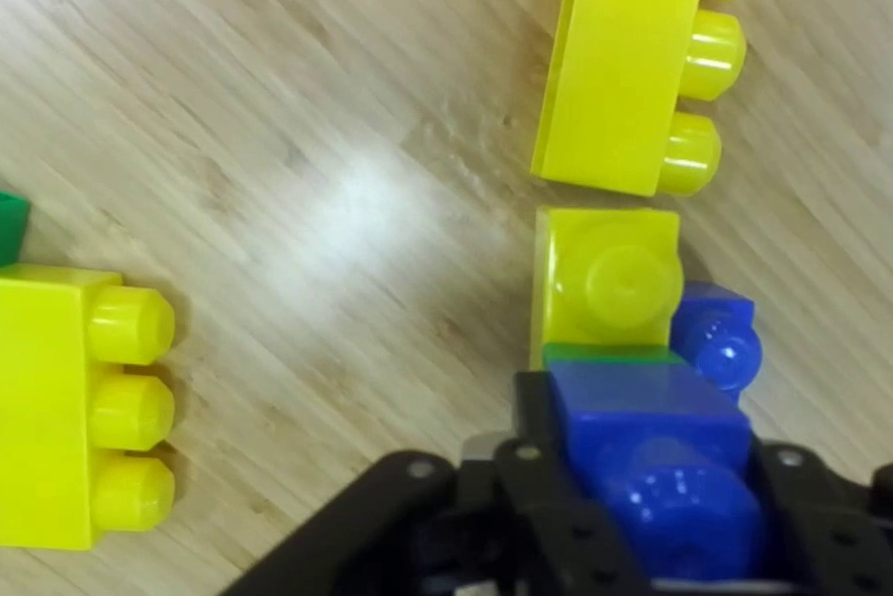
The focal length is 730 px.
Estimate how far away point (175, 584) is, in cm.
29.3
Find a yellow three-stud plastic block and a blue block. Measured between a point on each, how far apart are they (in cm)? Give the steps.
Yellow three-stud plastic block: at (60, 326), depth ≈ 23.1 cm
Blue block: at (715, 341), depth ≈ 21.9 cm
Gap in the image plane ≈ 20.5 cm
Depth gap = 23.1 − 21.9 = 1.2 cm
Distance = √(gap in the image plane² + depth gap²) = √(20.5² + 1.2²) = 20.5 cm
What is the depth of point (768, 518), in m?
0.12
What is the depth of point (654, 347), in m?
0.18
